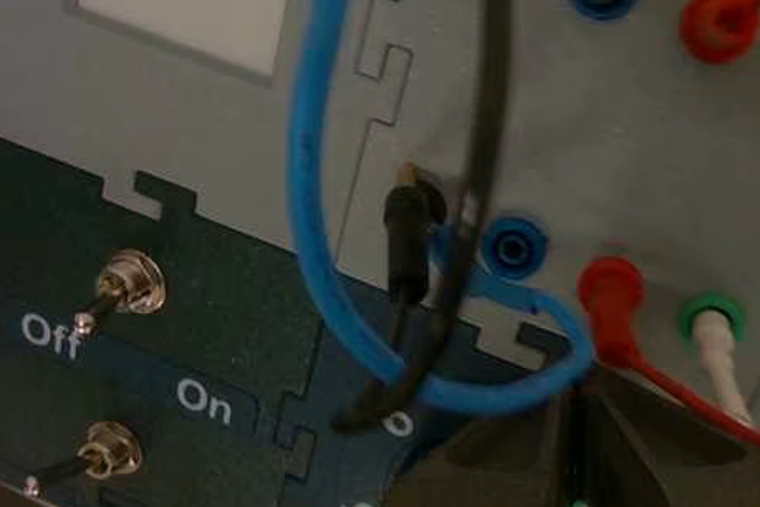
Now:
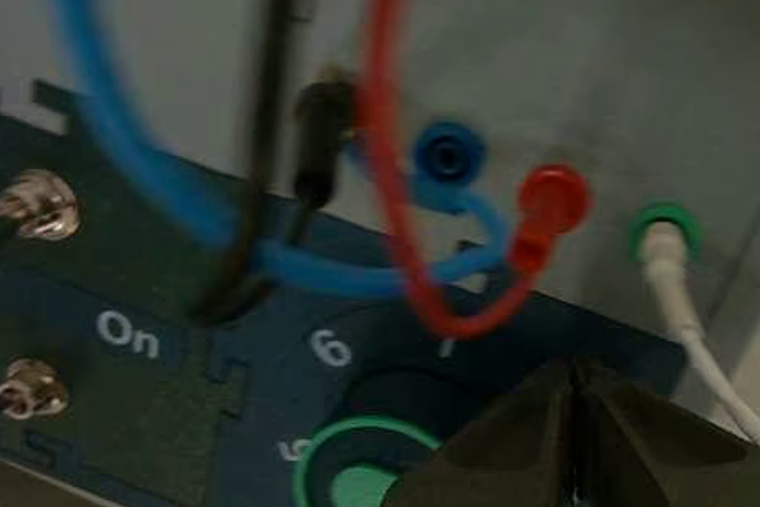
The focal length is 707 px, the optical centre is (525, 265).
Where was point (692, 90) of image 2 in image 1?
[739, 194]
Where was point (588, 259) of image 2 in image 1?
[640, 343]
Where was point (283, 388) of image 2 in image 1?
[347, 455]
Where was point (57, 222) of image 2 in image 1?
[147, 298]
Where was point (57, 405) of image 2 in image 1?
[132, 465]
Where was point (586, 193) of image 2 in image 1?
[641, 283]
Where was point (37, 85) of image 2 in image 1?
[139, 175]
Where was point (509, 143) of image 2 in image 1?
[569, 237]
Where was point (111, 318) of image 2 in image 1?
[189, 386]
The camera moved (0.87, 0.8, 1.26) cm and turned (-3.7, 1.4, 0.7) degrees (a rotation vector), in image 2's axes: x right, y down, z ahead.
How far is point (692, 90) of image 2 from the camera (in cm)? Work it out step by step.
Same point in image 1: (739, 194)
Lens distortion: small
Without the rotation = (739, 194) rotated by (3.7, -1.4, -0.7) degrees = (721, 146)
Disparity in y = 146 − 90 = 56 px
Pixels from centre = 146 − 265 = -119 px
Depth = (focal length × move down − pixels from centre × move ahead) / disparity = (707 × 0.8 − (-119) × 1.26) / 56 = (565.6 − (-149.94)) / 56 = 715.54 / 56 = 12.8 cm
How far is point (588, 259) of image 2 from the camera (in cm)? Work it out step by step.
Same point in image 1: (640, 343)
Lens distortion: small
Without the rotation = (640, 343) rotated by (3.7, -1.4, -0.7) degrees = (622, 296)
Disparity in y = 296 − 259 = 37 px
Pixels from centre = 296 − 265 = 31 px
Depth = (focal length × move down − pixels from centre × move ahead) / disparity = (707 × 0.8 − 31 × 1.26) / 37 = (565.6 − 39.06) / 37 = 526.54 / 37 = 14.2 cm
